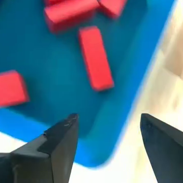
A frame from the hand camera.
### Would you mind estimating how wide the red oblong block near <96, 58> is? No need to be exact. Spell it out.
Three centimetres.

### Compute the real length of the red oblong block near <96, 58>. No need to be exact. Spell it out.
Eight centimetres.

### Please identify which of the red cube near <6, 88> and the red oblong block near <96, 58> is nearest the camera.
The red cube.

